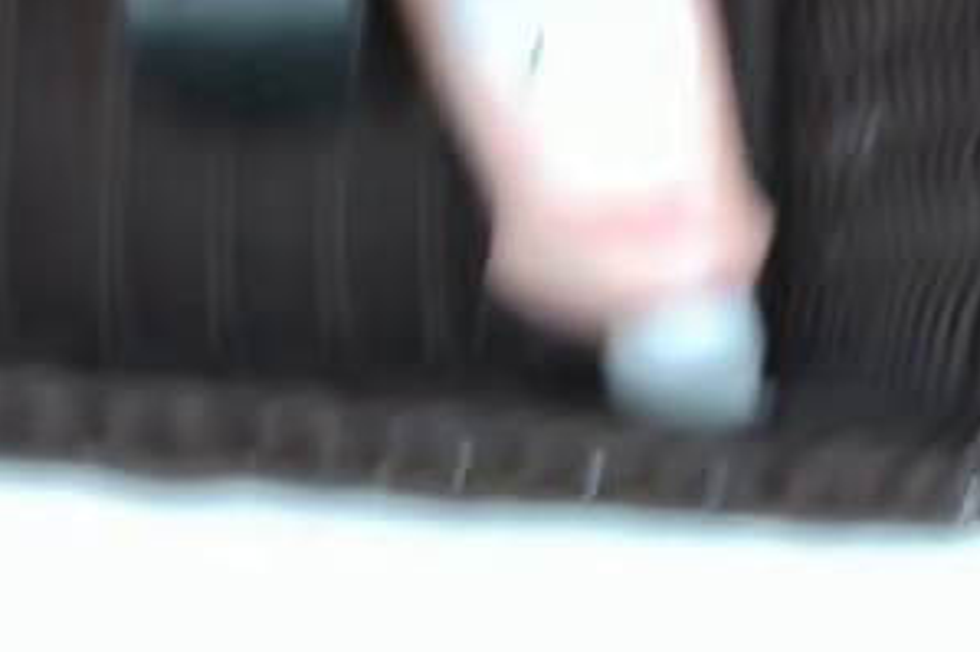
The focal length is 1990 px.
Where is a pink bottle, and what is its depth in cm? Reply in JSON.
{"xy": [575, 67], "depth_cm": 35.0}
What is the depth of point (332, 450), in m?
0.287
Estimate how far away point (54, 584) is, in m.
0.379
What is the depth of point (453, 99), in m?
0.360
